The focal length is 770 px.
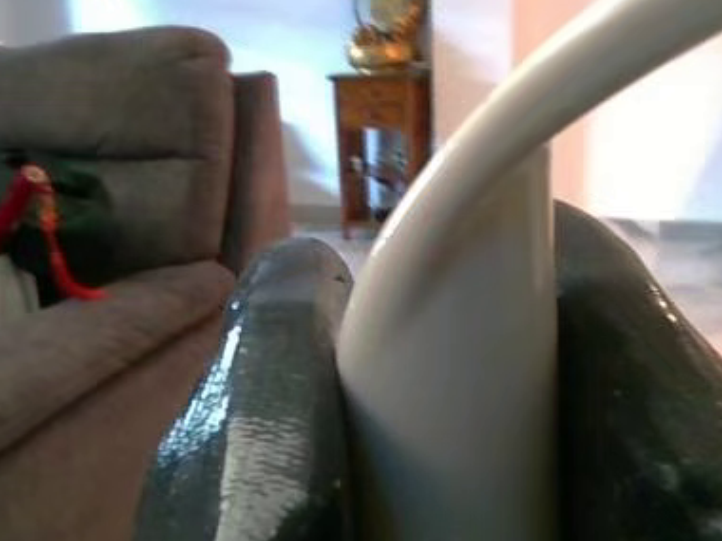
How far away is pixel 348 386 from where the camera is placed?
0.07 metres

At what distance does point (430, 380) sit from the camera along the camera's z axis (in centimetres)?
6.7

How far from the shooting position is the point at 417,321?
2.59 inches

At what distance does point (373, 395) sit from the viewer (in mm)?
69

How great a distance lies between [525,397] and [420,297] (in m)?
0.01

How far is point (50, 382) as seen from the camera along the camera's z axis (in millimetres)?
929

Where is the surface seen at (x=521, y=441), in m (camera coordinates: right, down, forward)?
(0.014, 0.015, 0.067)

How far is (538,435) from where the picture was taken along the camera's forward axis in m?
0.07

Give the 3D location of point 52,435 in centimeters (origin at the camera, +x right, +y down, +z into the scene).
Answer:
(-38.0, 20.3, 93.3)

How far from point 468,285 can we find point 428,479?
1.8 centimetres

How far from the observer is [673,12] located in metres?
0.09

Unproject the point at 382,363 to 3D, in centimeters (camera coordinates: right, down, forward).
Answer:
(0.2, 0.8, 6.8)

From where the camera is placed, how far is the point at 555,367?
0.07 meters

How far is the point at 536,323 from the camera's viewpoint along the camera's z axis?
0.218ft
